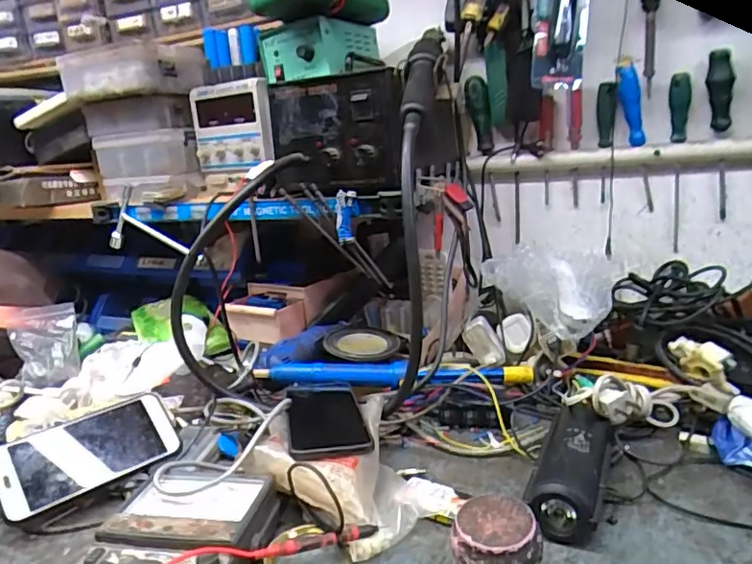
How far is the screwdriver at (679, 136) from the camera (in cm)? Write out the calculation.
Edges: (677, 73), (677, 253)
True size across the view ≈ 23.2 cm
Apparent size = 253 − 73 = 180 px
Focal length ≈ 560 px
Distance from the camera = focal length × true size / apparent size = 560 × 23.2 / 180 = 72.2 cm
